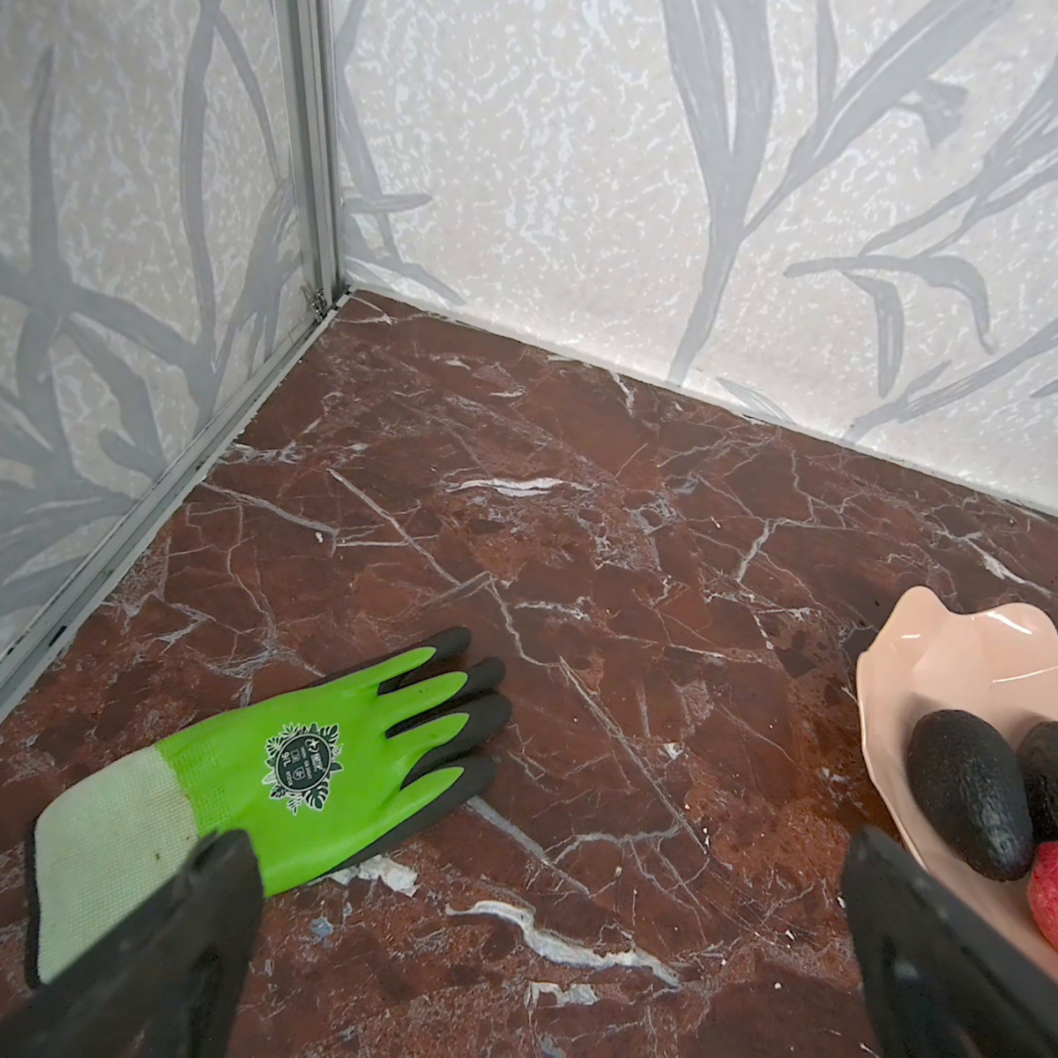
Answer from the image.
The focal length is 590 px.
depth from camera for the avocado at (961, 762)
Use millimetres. 365 millimetres or so.
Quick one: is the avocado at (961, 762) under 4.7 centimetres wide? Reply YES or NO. NO
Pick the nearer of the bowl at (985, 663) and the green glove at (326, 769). Closer: the green glove
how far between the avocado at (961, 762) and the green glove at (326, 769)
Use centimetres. Roughly 37.8 centimetres.
